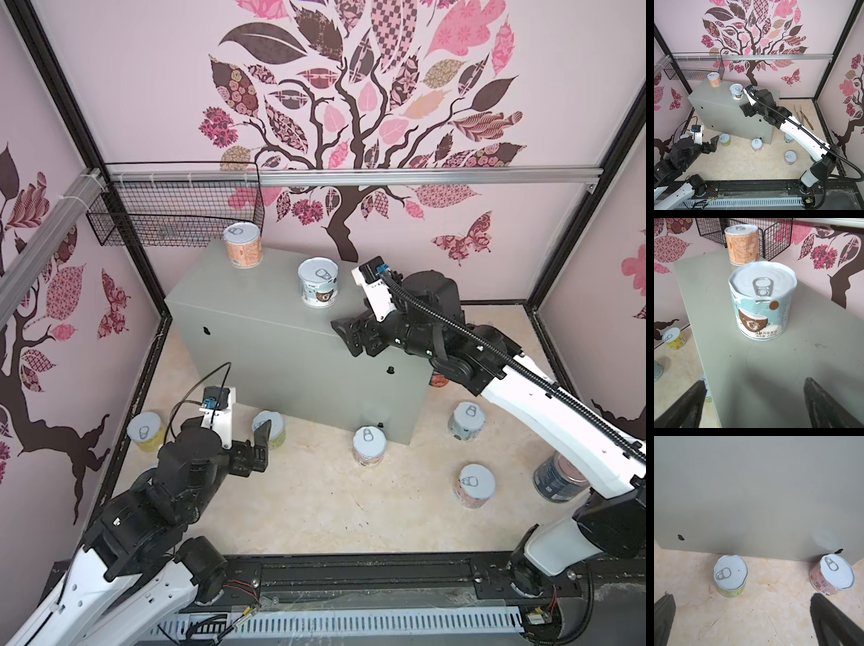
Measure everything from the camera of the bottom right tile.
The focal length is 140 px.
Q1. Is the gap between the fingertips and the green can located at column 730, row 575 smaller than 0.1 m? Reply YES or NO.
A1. NO

